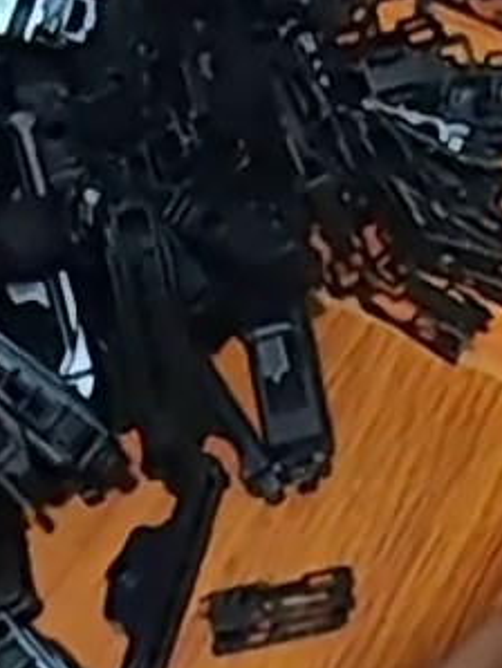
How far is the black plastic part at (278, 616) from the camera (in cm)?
36.4
